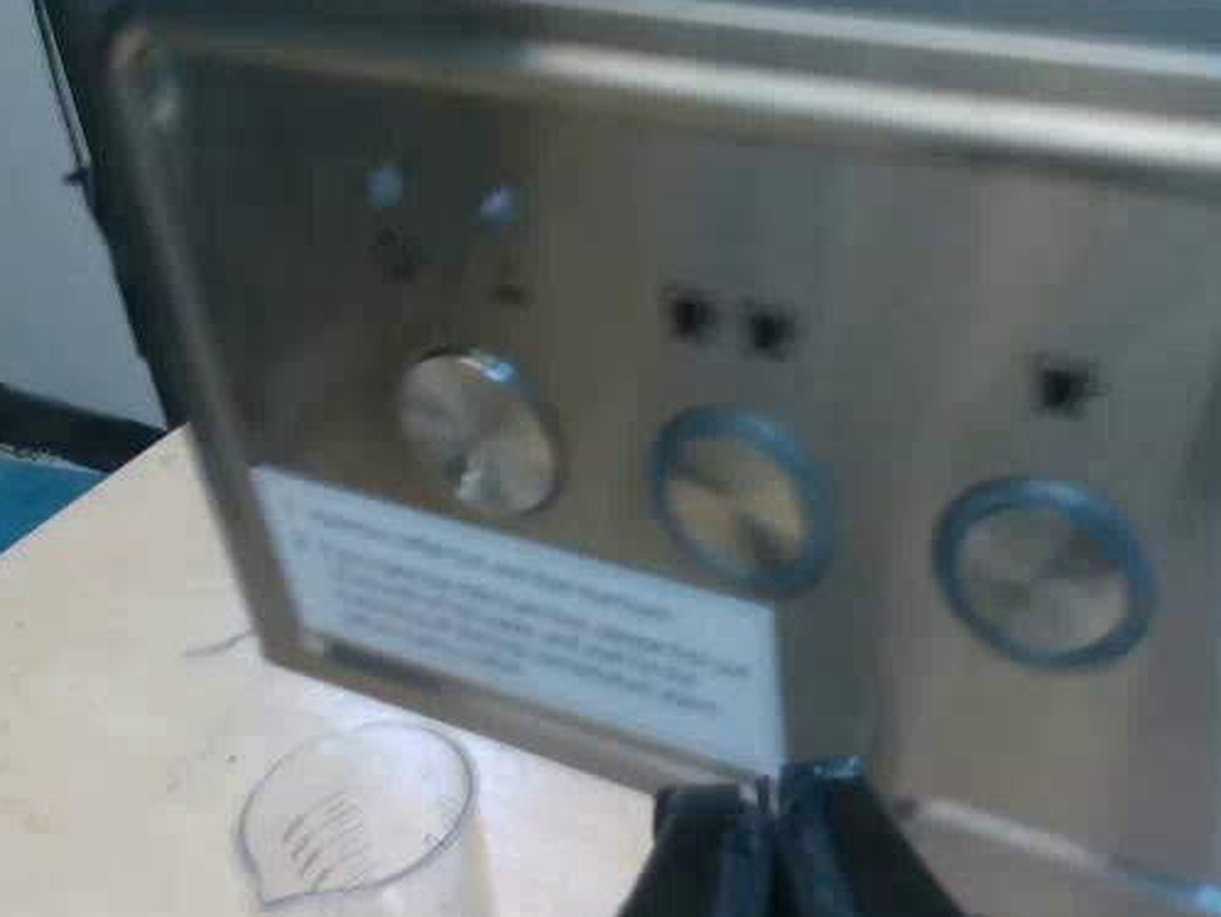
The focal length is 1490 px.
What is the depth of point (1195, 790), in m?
0.139
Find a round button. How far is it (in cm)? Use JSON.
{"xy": [1043, 567], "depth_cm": 13.3}
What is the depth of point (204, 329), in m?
0.169
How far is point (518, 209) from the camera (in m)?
0.138
